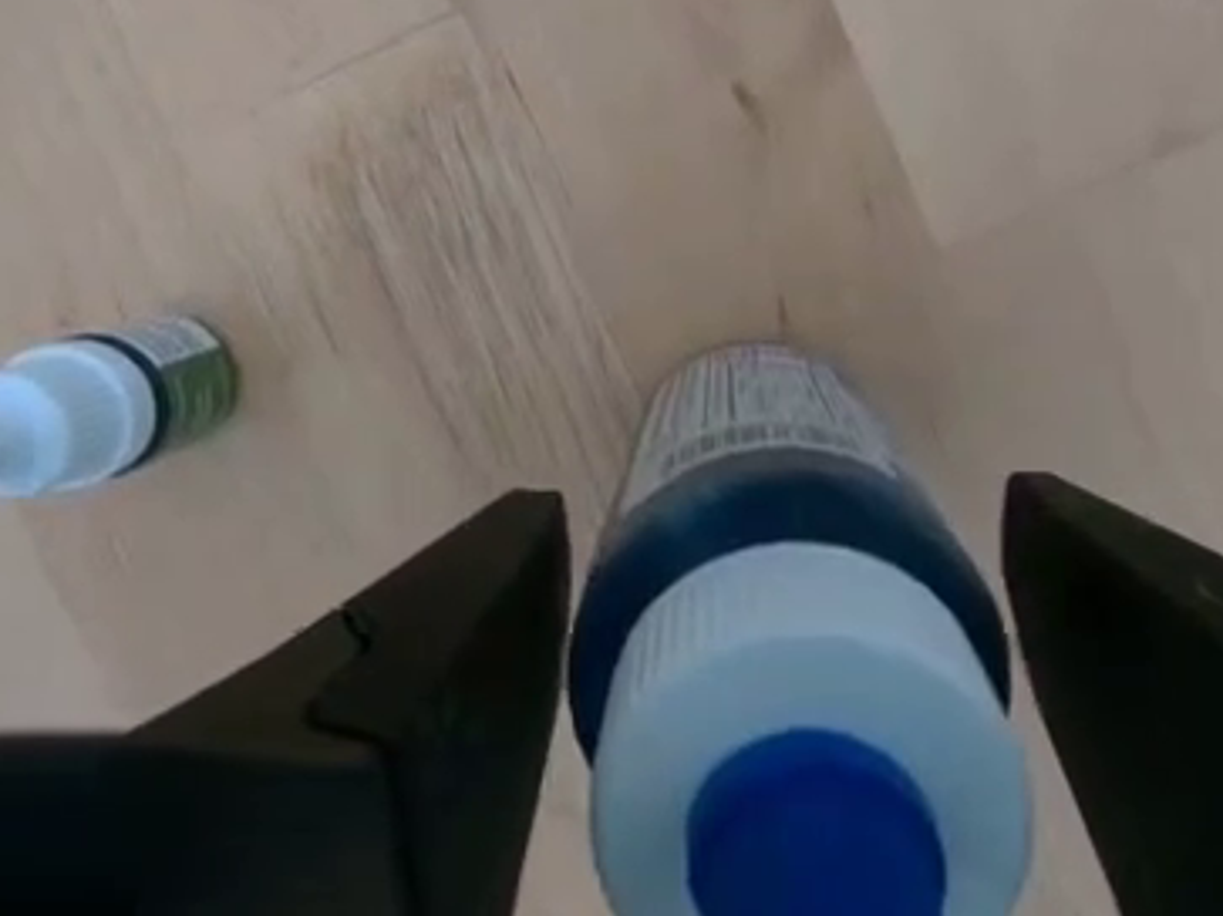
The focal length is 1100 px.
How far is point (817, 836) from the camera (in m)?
0.062
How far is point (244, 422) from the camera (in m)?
0.165
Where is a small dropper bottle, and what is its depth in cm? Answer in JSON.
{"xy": [85, 405], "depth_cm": 12.9}
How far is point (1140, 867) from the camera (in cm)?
8.1
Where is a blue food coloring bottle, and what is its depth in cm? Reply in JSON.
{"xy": [779, 601], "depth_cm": 7.2}
